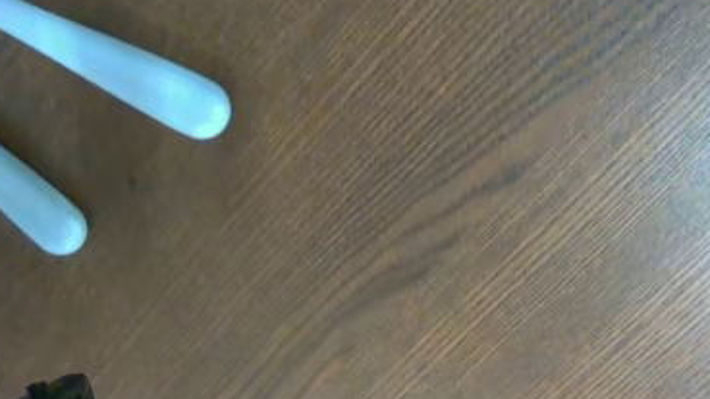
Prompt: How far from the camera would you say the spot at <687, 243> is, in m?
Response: Approximately 0.222 m.

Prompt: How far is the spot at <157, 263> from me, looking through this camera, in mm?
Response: Approximately 253 mm.

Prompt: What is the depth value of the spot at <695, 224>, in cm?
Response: Approximately 22.0 cm.

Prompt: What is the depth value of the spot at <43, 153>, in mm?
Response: Approximately 250 mm.

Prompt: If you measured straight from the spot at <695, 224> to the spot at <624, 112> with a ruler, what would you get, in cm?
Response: Approximately 4.9 cm.

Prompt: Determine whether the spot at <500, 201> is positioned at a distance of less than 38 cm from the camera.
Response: Yes.

